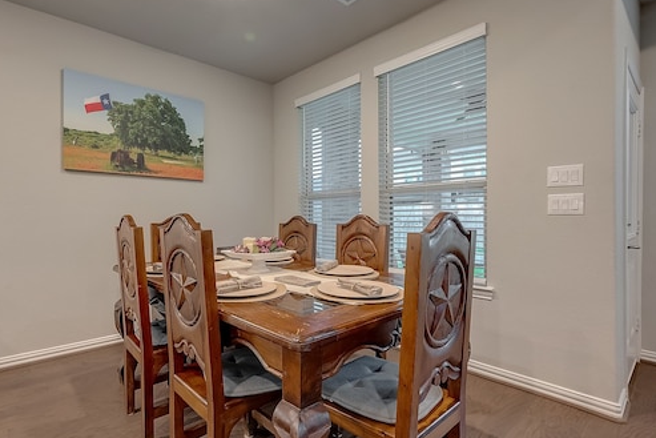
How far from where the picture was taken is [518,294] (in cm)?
237

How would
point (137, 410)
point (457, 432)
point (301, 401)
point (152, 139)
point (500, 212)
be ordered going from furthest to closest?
1. point (152, 139)
2. point (500, 212)
3. point (137, 410)
4. point (457, 432)
5. point (301, 401)

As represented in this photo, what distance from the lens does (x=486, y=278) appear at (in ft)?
8.27

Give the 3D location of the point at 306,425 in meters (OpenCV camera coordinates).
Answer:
(-0.07, 0.58, 1.00)

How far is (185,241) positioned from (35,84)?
2.39 metres

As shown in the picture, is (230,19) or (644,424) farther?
(230,19)

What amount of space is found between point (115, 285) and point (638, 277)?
13.0 ft

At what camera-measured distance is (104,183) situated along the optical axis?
9.16 ft

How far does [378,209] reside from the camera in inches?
122

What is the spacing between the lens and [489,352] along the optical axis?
2.50m

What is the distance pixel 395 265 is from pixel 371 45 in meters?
1.90

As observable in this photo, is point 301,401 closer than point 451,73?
Yes

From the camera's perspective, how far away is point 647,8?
2.81m

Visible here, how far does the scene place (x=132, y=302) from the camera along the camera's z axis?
1642 millimetres

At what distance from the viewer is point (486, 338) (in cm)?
251

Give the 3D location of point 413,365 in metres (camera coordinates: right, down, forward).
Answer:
(0.22, 0.39, 0.96)

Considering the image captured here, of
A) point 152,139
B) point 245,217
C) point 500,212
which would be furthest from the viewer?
point 245,217

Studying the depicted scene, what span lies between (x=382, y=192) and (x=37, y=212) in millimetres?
2725

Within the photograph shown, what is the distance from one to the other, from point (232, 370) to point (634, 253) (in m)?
2.72

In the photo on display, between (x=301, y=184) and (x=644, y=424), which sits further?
(x=301, y=184)

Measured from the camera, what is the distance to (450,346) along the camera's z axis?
1145mm

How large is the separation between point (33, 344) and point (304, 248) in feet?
7.02

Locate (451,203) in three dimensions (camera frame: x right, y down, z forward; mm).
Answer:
(884, -115, 2719)
